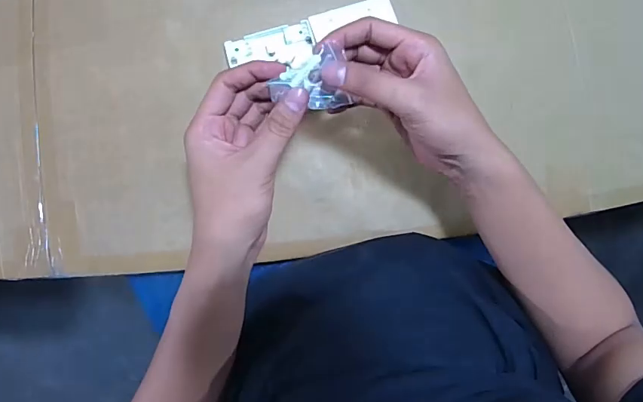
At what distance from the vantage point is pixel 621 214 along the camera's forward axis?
3.183 feet

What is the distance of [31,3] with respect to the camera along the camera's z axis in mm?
436

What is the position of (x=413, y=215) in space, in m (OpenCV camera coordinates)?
(0.092, 0.014, 0.462)

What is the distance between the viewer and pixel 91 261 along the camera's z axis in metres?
0.46

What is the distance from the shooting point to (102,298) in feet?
4.09

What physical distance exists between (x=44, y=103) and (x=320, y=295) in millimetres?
366

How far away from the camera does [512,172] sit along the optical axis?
33.0cm

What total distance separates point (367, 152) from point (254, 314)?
19.0 centimetres

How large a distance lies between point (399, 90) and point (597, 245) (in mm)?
897

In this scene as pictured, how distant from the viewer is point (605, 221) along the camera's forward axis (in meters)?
0.93

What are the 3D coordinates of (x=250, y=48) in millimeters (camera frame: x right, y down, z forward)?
(-69, -151, 440)

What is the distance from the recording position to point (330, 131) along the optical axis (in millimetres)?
459

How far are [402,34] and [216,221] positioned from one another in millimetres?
190

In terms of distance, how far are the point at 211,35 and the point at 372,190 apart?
0.23 meters

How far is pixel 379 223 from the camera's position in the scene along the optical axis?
1.509ft

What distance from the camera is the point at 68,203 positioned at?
453 millimetres

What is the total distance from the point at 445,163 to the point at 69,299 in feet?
4.14

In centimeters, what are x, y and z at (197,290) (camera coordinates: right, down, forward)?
(-9.0, 6.7, 32.9)
